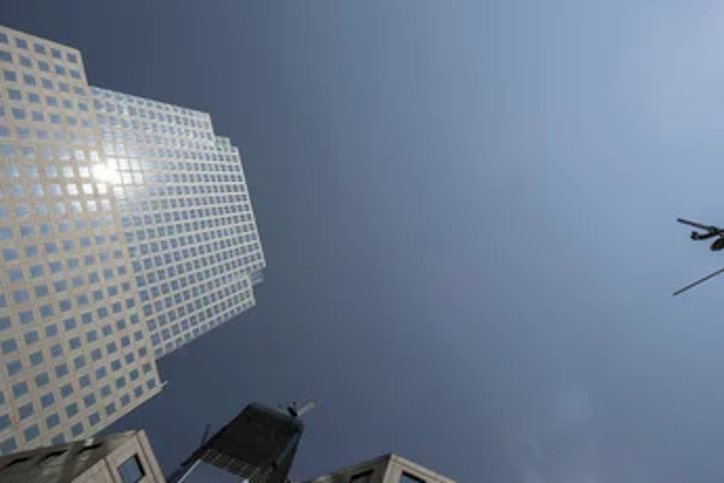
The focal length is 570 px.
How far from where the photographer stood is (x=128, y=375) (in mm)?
79955

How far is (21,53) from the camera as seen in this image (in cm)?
7291

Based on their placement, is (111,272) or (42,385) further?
(111,272)

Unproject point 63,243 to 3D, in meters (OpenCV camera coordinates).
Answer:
(-35.24, -0.11, 72.75)

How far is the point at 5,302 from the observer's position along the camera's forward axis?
64371 mm

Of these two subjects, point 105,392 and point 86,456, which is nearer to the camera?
point 86,456

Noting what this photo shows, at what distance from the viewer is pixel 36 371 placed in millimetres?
66748

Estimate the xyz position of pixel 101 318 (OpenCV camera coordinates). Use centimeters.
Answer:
(-3242, 945, 7703)

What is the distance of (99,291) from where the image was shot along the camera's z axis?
77.3 metres

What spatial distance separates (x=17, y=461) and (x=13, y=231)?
31087 millimetres

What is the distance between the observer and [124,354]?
80137mm

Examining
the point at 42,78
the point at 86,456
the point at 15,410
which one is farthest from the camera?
the point at 42,78

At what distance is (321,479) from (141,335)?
165 feet

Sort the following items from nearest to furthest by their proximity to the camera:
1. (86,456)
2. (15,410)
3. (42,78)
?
(86,456) < (15,410) < (42,78)

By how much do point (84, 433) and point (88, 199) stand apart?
2889 centimetres

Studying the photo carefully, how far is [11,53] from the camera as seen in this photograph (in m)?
71.4

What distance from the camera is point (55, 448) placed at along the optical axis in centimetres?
4405

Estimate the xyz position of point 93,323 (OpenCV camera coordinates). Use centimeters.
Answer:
(-3280, 977, 7565)

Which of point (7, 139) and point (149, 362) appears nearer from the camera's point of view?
point (7, 139)

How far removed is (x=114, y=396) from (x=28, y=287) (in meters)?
18.1

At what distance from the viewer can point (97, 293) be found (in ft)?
253

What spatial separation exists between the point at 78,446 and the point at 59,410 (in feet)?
96.8

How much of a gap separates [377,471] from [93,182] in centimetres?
6023
